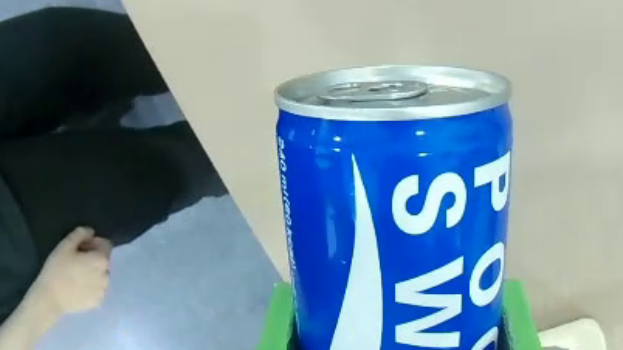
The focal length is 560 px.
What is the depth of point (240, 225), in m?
1.533
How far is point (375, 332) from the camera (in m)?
0.109
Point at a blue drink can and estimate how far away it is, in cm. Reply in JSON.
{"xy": [394, 152], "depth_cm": 9.9}
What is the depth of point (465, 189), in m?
0.104
